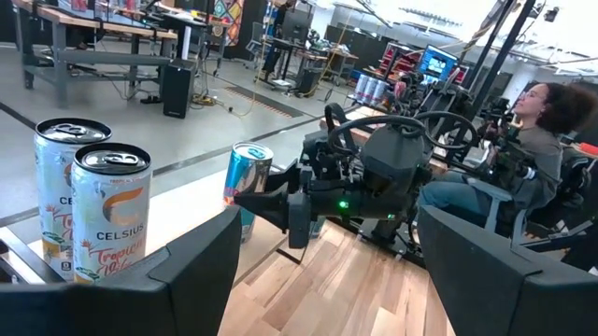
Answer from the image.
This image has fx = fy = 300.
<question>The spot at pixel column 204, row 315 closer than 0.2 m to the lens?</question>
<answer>yes</answer>
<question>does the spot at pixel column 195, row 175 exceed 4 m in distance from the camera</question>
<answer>no</answer>
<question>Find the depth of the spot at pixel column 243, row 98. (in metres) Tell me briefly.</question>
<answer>The spot at pixel column 243, row 98 sits about 4.85 m away.</answer>
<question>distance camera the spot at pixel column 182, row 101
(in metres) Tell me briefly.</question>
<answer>Roughly 3.39 m.</answer>
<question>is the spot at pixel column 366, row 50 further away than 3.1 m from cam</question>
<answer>yes</answer>
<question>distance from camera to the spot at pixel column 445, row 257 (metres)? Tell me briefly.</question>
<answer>I'd estimate 0.09 m.</answer>
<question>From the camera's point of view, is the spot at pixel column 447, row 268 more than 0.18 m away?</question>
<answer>no</answer>
